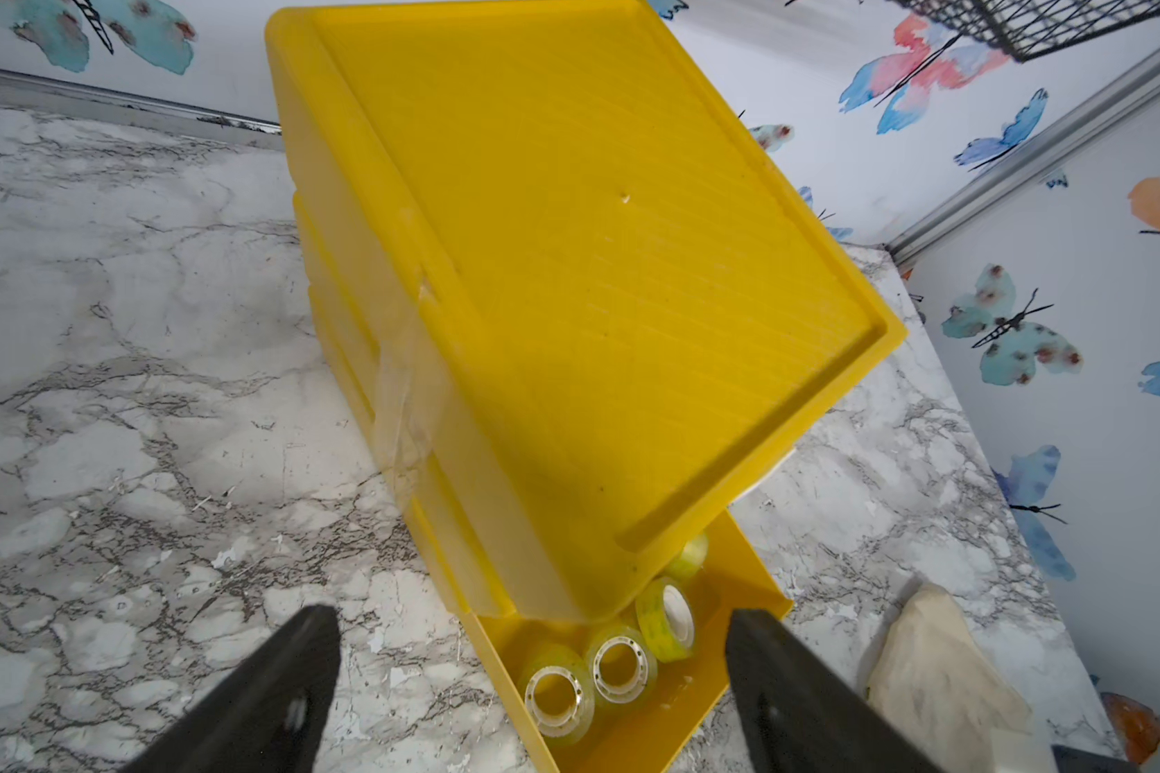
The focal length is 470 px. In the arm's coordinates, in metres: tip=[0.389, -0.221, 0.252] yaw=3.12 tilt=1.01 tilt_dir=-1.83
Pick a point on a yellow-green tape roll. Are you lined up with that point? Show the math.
Yellow-green tape roll: pixel (666, 624)
Going straight down, the gripper lands at: (402, 636)
Offset right in the picture ≈ 0.159 m
Offset up in the picture ≈ 0.005 m
Picture right, in the arm's axes = (cos(yaw), sin(yaw)) = (cos(3.12), sin(3.12)) = (-1.000, 0.022)
Picture up, in the arm's axes = (-sin(yaw), cos(yaw)) = (-0.022, -1.000)
Move = offset right × picture right + offset up × picture up = 0.159 × (-1.000, 0.022) + 0.005 × (-0.022, -1.000) = (-0.159, -0.002) m
Goal = tip + move = (0.389, -0.221) + (-0.159, -0.002) = (0.230, -0.223) m
Length of the move = √((-0.159)² + (-0.002)²) = 0.159 m
Lined up (within 0.02 m)? 0.159 ≥ 0.02, so no
